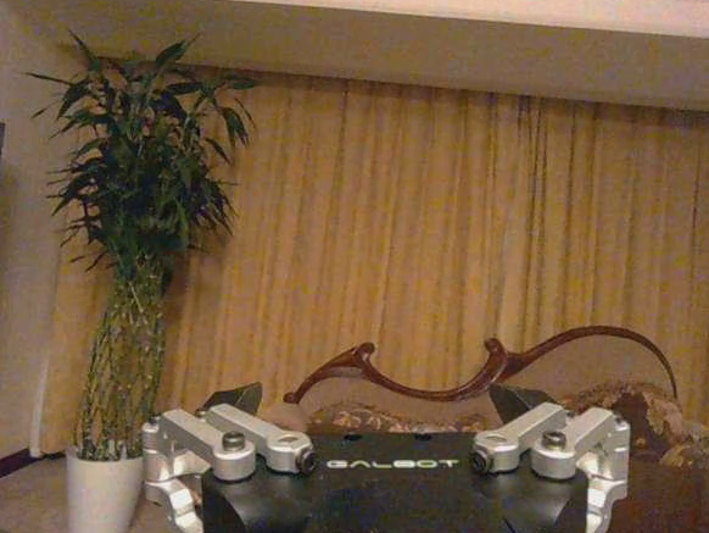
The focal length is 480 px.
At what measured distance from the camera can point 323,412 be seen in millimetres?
1830

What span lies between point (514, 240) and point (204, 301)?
174.7cm

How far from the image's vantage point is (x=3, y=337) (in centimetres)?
233.0

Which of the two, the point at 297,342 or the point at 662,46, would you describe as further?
the point at 297,342

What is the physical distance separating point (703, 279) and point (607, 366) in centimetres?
109.0

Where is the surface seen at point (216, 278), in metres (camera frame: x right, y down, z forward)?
(-0.770, 0.069, 2.656)

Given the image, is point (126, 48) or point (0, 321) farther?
point (126, 48)

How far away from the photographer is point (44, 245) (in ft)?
8.41

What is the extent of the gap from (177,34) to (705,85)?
2.59 metres

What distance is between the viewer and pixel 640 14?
1932 millimetres

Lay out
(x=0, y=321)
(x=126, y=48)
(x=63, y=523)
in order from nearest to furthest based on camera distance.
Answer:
1. (x=63, y=523)
2. (x=0, y=321)
3. (x=126, y=48)

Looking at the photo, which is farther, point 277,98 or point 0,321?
point 277,98

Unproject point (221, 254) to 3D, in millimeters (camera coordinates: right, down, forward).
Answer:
(-745, -66, 2669)

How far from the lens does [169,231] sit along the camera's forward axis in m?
2.00

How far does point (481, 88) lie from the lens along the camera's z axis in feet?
8.76

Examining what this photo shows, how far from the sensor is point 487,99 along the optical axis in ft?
8.94

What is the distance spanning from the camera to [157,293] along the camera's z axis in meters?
2.12

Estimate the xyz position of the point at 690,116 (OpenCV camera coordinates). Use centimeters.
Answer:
(189.4, -84.5, 271.1)

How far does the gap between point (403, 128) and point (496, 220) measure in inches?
28.69

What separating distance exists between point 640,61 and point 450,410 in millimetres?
1778

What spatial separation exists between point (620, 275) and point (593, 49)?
1197 mm

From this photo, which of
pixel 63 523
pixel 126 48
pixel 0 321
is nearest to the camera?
pixel 63 523

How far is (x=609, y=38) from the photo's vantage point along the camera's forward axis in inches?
78.79
